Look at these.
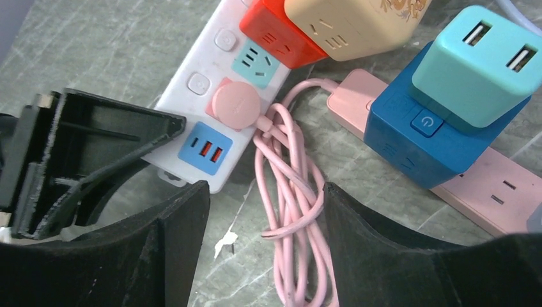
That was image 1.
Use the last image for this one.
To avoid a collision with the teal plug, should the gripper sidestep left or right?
left
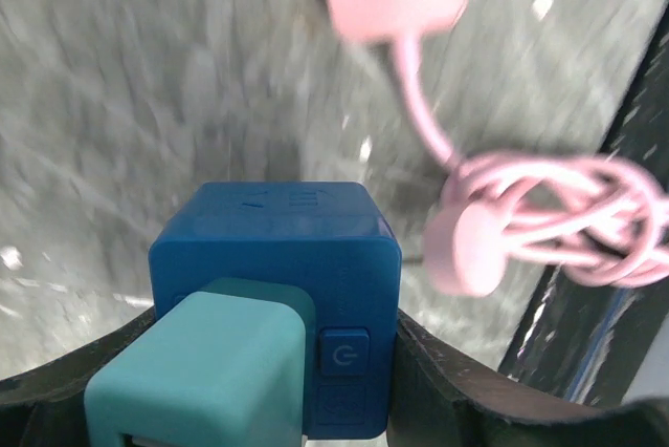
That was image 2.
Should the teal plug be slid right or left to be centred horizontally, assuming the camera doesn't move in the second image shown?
right
